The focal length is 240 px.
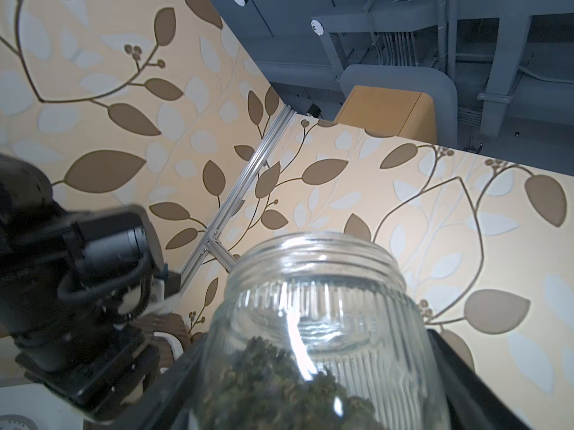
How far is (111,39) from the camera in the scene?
569 millimetres

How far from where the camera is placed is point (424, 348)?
0.240ft

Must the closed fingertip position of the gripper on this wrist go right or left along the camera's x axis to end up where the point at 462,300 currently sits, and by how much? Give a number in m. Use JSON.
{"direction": "right", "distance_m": 0.319}

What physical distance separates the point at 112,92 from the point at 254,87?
1.270 ft

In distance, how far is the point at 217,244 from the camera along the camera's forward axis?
0.862m

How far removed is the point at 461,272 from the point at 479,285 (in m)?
0.035

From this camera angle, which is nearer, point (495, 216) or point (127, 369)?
point (127, 369)

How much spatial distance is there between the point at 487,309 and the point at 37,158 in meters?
0.934

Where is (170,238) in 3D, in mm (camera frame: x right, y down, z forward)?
(-363, 69, 813)

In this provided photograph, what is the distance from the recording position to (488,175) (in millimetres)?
465

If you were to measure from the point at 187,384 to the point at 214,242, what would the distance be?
821 mm

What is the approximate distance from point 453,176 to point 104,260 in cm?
61.9

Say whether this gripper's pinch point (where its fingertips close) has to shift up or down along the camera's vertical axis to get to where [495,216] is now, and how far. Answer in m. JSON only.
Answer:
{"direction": "up", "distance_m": 0.046}

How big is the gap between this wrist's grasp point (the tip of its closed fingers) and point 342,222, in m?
0.552

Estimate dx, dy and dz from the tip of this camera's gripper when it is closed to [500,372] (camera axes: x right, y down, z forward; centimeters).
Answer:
(34.1, 19.5, 26.8)

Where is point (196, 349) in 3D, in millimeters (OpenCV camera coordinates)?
(-31, 45, 91)

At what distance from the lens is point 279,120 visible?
90.8cm

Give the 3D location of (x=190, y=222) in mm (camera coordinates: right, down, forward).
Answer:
(-310, 23, 837)

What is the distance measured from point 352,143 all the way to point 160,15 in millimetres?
565

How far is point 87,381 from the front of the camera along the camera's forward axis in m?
0.263

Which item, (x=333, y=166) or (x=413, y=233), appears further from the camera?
(x=333, y=166)

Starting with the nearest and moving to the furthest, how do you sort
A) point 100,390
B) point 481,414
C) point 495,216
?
1. point 481,414
2. point 100,390
3. point 495,216

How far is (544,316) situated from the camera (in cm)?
35.5

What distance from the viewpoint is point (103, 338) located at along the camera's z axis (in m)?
0.285

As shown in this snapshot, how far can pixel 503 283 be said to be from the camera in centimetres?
39.4

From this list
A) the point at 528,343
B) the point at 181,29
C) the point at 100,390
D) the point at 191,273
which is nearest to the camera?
the point at 100,390

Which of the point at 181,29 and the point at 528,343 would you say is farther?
the point at 181,29
